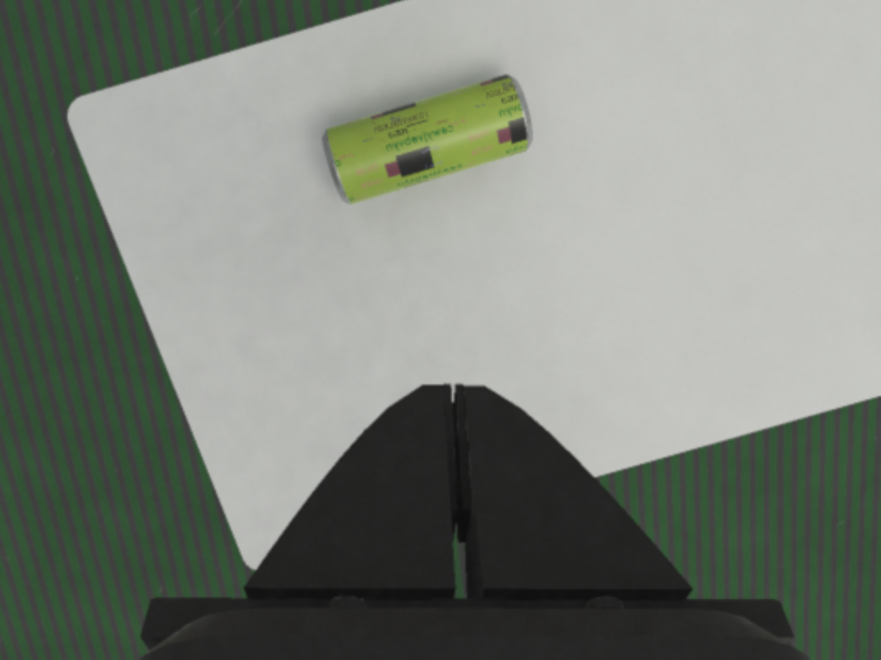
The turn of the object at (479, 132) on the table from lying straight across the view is 16°.
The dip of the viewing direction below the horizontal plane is 72°.
